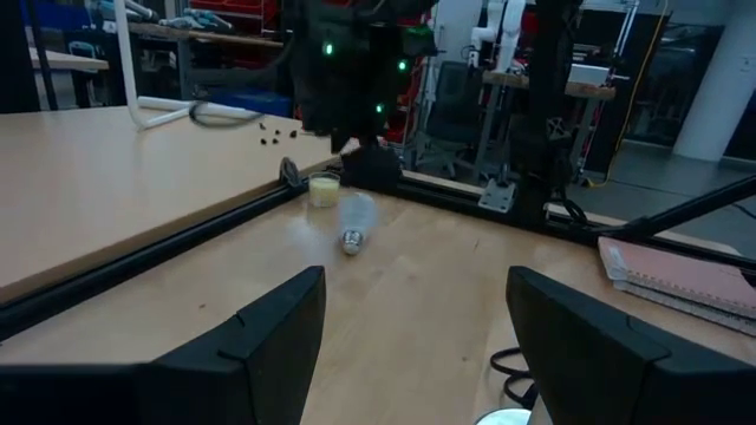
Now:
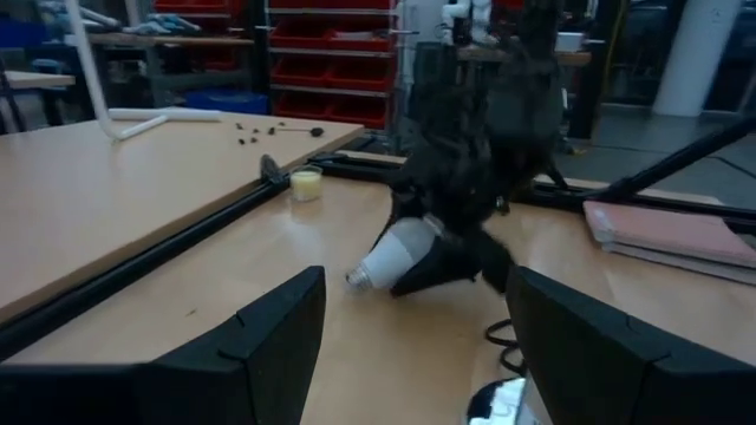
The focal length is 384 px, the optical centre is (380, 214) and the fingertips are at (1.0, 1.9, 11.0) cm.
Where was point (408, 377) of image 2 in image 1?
[411, 396]
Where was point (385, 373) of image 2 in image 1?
[389, 390]
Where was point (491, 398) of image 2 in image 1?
out of view
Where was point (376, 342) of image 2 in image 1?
[381, 359]
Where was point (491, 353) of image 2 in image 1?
[496, 381]
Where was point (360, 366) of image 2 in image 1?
[364, 381]
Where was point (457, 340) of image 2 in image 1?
[462, 363]
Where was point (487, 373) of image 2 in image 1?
[490, 401]
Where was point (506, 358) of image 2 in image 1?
[510, 387]
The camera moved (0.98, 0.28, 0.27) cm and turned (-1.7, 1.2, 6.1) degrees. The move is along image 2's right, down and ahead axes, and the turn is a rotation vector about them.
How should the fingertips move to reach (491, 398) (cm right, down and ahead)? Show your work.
Same point in image 1: out of view, so can't triangulate
Depth by eye ≈ 26.0 cm
Right of the camera ≈ 7.6 cm
Down from the camera ≈ 12.6 cm
From the fingertips = (right, down, depth) - fingertips = (7.6, 12.6, 26.0) - (1.0, 1.9, 11.0) = (6.6, 10.7, 15.0) cm
Would the fingertips close on that exact spot? no
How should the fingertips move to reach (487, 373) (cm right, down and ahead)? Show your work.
Same point in image 1: (490, 401)
Lens distortion: small
With the camera's turn undone = (490, 401) rotated by (1.7, -1.2, -6.1) degrees = (498, 374)
Shift in x = 498 - 487 = 11 px
Pixels from centre = 498 - 380 = 118 px
Depth = (focal length × move right - pixels from centre × move ahead) / shift = (384 × 0.98 - 118 × 0.27) / 11 = (376.32 - 31.86) / 11 = 344.46 / 11 = 31.3 cm
Right of the camera ≈ 8.8 cm
Down from the camera ≈ 13.1 cm
From the fingertips = (right, down, depth) - fingertips = (8.8, 13.1, 31.3) - (1.0, 1.9, 11.0) = (7.8, 11.2, 20.3) cm
Would the fingertips close on that exact spot? no
